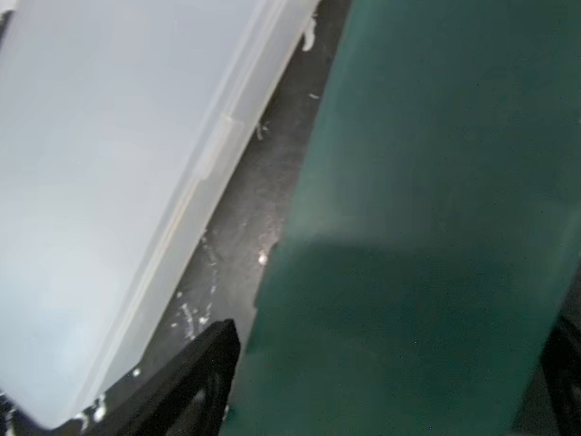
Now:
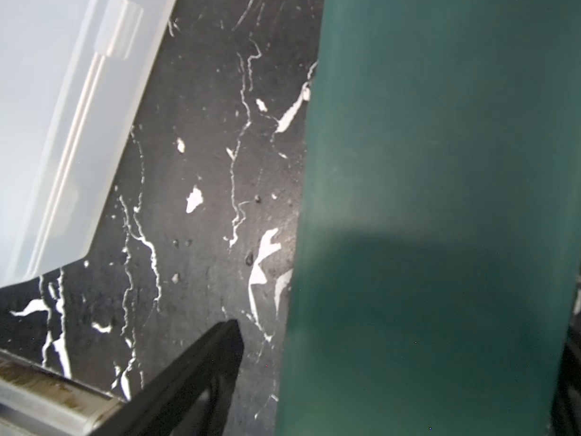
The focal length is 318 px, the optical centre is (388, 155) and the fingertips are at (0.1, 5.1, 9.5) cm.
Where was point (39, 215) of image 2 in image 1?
[108, 343]
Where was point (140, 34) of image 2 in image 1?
[234, 146]
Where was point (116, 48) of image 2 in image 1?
[213, 169]
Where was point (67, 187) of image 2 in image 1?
[138, 311]
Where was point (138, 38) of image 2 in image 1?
[231, 150]
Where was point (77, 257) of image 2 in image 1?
[129, 368]
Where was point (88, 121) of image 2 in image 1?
[170, 245]
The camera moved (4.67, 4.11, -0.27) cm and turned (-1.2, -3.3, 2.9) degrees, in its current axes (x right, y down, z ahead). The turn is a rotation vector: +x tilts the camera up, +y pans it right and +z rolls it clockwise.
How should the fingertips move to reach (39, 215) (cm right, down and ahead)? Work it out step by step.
In image 1: (108, 343)
Lens distortion: small
With the camera's turn undone = (108, 343) rotated by (1.2, 3.3, -2.9) degrees = (151, 338)
Shift in y = 338 − 215 = 123 px
Pixels from centre = 338 − 155 = 183 px
Depth = (focal length × move down − pixels from centre × move ahead) / shift = (318 × 4.11 − 183 × (-0.27)) / 123 = (1306.98 − (-49.41)) / 123 = 1356.39 / 123 = 11.0 cm
Right of the camera ≈ -12.1 cm
Down from the camera ≈ 1.9 cm
From the fingertips = (right, down, depth) − fingertips = (-12.1, 1.9, 11.0) − (0.1, 5.1, 9.5) = (-12.2, -3.2, 1.5) cm
Between the fingers? no
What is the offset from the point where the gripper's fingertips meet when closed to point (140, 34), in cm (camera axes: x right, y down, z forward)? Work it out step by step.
In image 1: (234, 146)
Lens distortion: small
With the camera's turn undone = (234, 146) rotated by (1.2, 3.3, -2.9) degrees = (256, 147)
Shift in x = 256 − 140 = 116 px
Pixels from centre = 256 − 388 = -132 px
Depth = (focal length × move right − pixels from centre × move ahead) / shift = (318 × 4.67 − (-132) × (-0.27)) / 116 = (1485.06 − 35.64) / 116 = 1449.42 / 116 = 12.5 cm
Right of the camera ≈ -9.7 cm
Down from the camera ≈ -4.4 cm
From the fingertips = (right, down, depth) − fingertips = (-9.7, -4.4, 12.5) − (0.1, 5.1, 9.5) = (-9.8, -9.5, 3.0) cm
Between the fingers? no
